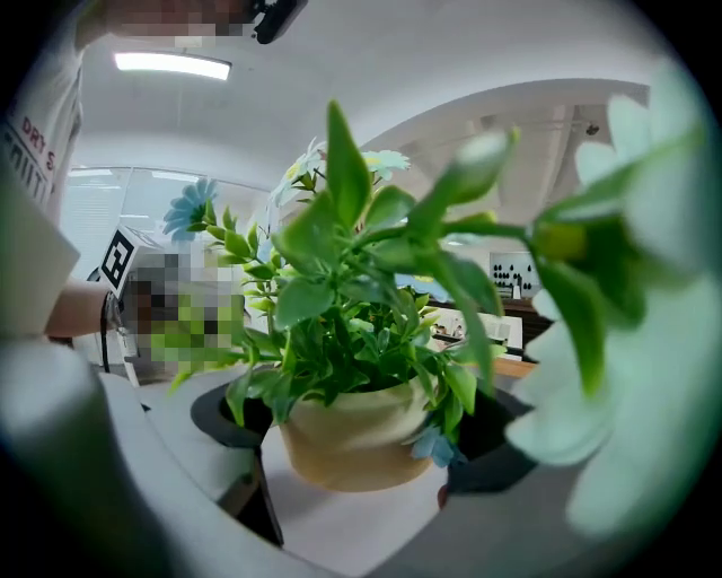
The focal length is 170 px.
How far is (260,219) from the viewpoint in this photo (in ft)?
7.890

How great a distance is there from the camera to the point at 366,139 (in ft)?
3.596

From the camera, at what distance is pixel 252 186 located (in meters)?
1.941

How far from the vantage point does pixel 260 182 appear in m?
2.016

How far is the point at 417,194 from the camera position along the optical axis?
175.53 inches

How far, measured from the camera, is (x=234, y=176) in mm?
1746
